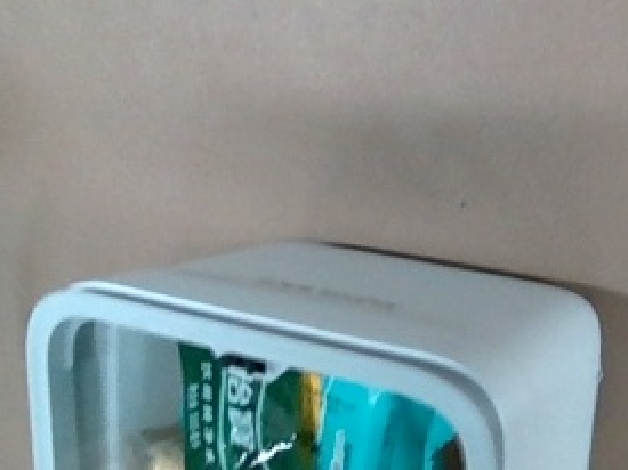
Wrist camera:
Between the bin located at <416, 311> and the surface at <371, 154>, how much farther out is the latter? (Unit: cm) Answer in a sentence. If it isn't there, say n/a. The surface at <371, 154> is more remote from the camera than the bin located at <416, 311> by 9.0 cm.
